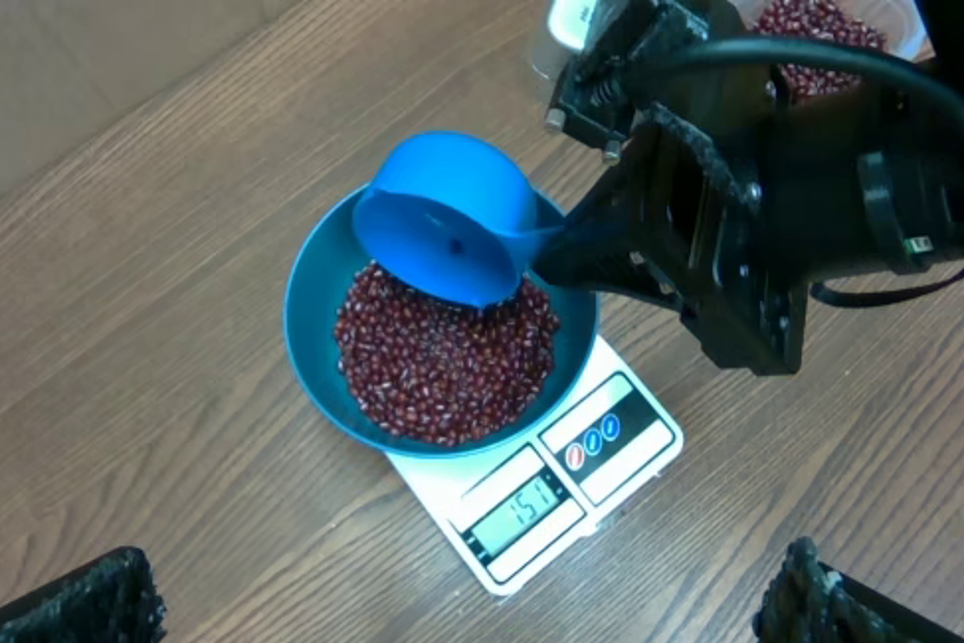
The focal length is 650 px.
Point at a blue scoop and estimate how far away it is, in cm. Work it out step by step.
Pixel: (450, 228)
Edges: (382, 165), (526, 270)
Size in pixels = √((526 - 382)² + (270 - 165)²) = 178 px
Actual size ≈ 8.1 cm
Depth = focal length · actual size / size in pixels = 650 · 8.1 / 178 = 29.6 cm
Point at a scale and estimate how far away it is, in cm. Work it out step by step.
Pixel: (519, 497)
Edges: (442, 530), (639, 379)
Size in pixels = √((639 - 442)² + (530 - 379)²) = 248 px
Actual size ≈ 15.2 cm
Depth = focal length · actual size / size in pixels = 650 · 15.2 / 248 = 39.8 cm
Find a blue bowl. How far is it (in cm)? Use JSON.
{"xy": [331, 258], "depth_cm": 37.4}
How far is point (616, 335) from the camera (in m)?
0.43
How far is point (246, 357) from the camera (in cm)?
44.9
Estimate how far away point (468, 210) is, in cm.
27.5
